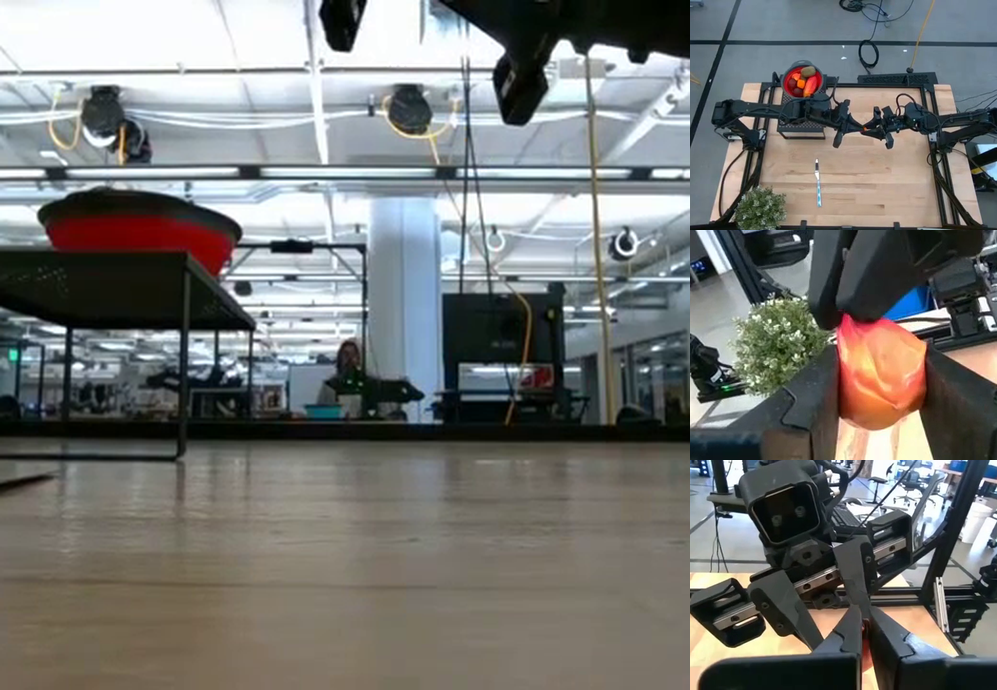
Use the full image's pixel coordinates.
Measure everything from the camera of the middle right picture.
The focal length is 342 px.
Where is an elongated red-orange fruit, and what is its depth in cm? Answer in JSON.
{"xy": [880, 373], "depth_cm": 9.0}
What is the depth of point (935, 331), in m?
0.67
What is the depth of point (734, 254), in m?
0.64
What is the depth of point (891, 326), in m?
0.10
